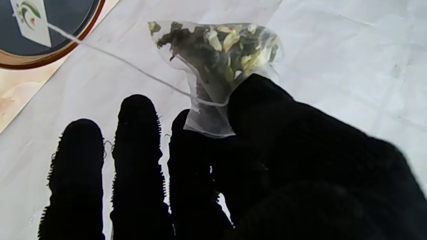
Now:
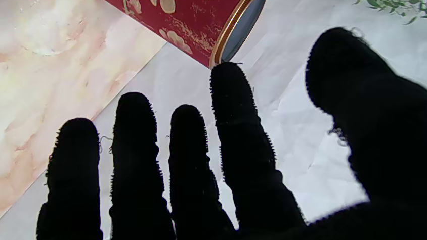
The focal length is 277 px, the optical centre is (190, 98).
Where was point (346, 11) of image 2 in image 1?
out of view
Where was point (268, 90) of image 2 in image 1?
hidden
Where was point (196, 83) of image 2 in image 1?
[116, 84]
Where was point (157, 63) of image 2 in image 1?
[67, 69]
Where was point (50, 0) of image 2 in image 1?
out of view
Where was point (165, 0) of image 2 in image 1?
out of view
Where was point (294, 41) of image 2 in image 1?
[245, 17]
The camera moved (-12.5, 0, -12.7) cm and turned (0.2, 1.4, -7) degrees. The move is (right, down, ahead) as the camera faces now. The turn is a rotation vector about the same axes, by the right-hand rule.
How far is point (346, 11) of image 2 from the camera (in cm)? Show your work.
In image 1: out of view, so can't triangulate
Depth ≈ 61.3 cm
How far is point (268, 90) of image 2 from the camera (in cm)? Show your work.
In image 1: hidden, so can't triangulate
Depth ≈ 51.7 cm
